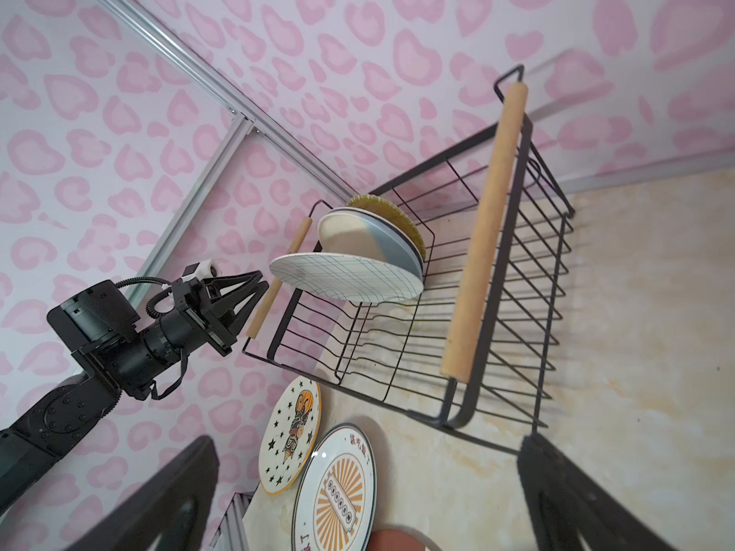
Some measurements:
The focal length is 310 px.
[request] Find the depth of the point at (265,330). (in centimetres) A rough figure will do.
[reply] about 75 centimetres
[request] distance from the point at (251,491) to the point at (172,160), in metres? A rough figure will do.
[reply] about 0.74 metres
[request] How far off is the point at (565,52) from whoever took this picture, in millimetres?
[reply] about 318 millimetres
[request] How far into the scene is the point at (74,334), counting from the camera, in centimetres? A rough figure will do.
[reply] about 35 centimetres
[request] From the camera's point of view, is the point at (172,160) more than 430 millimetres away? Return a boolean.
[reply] true
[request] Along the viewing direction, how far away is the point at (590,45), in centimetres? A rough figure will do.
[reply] about 30 centimetres
